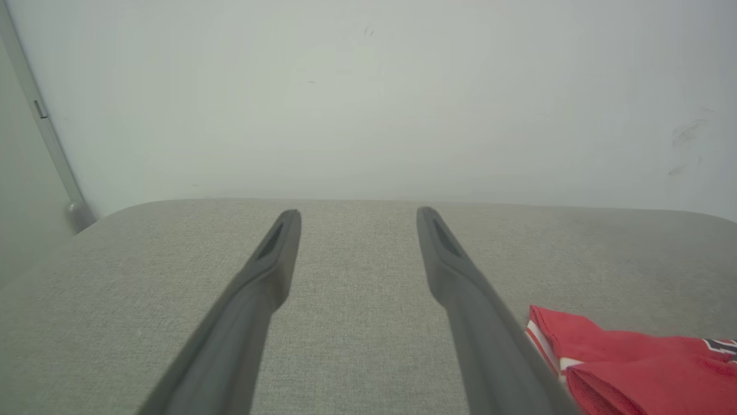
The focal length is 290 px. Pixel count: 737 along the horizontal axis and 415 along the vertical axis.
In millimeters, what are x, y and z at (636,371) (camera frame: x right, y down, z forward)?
(190, 117, 199)

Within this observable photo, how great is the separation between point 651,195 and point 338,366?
867 millimetres

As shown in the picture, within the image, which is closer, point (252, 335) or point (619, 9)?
point (252, 335)

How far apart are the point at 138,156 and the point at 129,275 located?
45.3 centimetres

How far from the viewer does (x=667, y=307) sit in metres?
0.280

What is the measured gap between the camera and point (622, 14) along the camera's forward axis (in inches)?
19.90

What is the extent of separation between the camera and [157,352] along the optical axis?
0.748ft

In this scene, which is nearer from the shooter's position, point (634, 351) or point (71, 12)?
point (634, 351)

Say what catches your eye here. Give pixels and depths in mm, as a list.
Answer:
- pale wall (373, 97): 569 mm

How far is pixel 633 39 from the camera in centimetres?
52.5

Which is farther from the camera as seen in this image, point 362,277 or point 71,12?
point 71,12

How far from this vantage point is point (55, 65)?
53.3 centimetres

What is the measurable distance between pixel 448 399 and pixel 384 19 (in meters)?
0.558

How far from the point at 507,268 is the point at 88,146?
848mm

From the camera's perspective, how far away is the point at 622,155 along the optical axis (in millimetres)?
638

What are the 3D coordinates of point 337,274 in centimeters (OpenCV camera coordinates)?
(-3.3, 6.9, 31.0)

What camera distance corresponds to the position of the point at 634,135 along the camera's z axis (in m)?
0.616

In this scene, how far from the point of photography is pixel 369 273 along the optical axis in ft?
1.028
